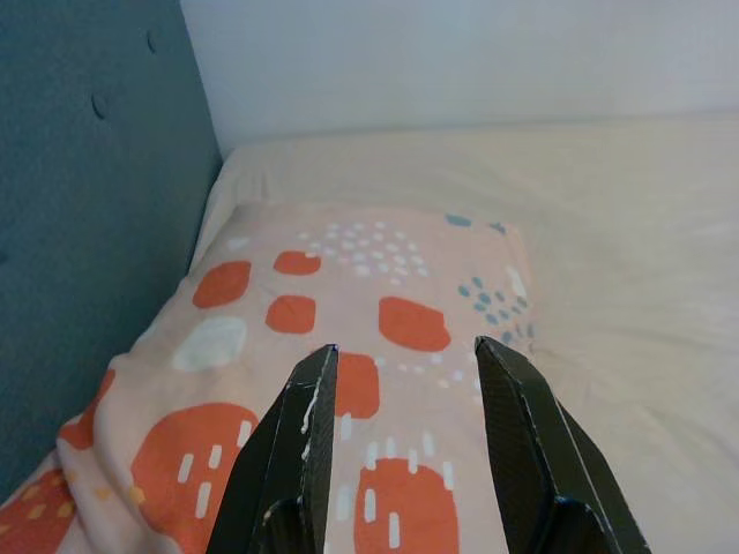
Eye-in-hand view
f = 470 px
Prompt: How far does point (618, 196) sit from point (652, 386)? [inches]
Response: ~16.0 in

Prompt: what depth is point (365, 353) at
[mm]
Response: ~344 mm

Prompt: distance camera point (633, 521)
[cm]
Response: ~6.4 cm

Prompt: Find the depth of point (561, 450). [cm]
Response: ~7.4 cm

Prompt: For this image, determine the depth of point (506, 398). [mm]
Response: ~90 mm

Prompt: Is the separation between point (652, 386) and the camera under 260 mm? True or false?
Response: false

